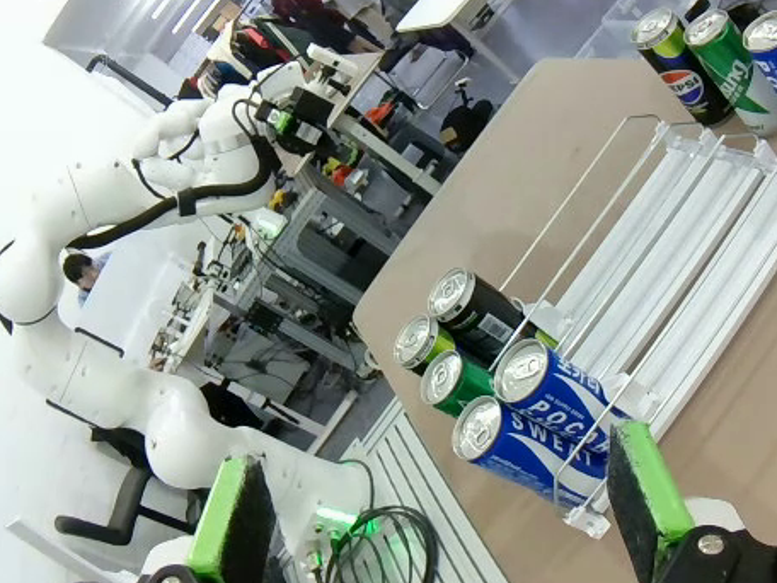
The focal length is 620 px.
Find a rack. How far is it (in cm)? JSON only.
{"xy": [687, 259], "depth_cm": 57.1}
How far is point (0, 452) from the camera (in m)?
2.492
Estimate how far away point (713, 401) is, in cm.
47.7
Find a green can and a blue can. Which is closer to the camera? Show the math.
Green can: pixel (452, 382), depth ≈ 51.1 cm
Blue can: pixel (535, 382), depth ≈ 43.6 cm
Depths: 43.6 < 51.1
Answer: blue can
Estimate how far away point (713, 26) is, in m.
0.516
